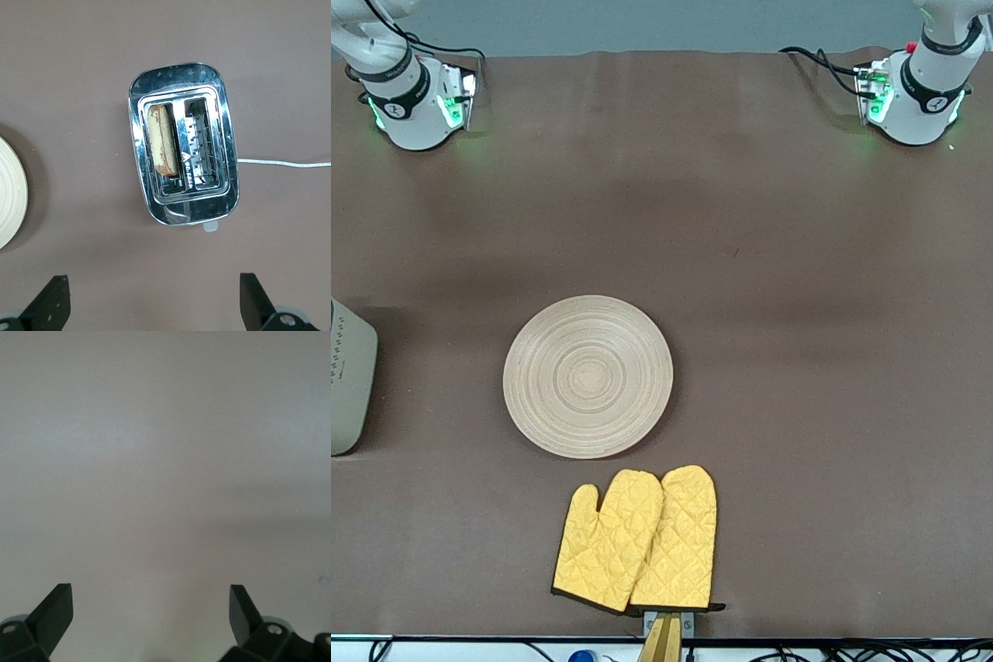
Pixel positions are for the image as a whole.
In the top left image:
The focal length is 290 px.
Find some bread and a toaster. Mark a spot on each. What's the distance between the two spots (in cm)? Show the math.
Bread: at (161, 139), depth ≈ 44.4 cm
Toaster: at (184, 143), depth ≈ 44.6 cm
Difference across the image ≈ 3.5 cm
Depth difference = 44.6 - 44.4 = 0.2 cm
Straight-line distance = √(difference across the image² + depth difference²) = √(3.5² + 0.2²) = 3.5 cm
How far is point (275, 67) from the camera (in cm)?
60.8
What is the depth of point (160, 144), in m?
0.44
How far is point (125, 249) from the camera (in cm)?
64.9
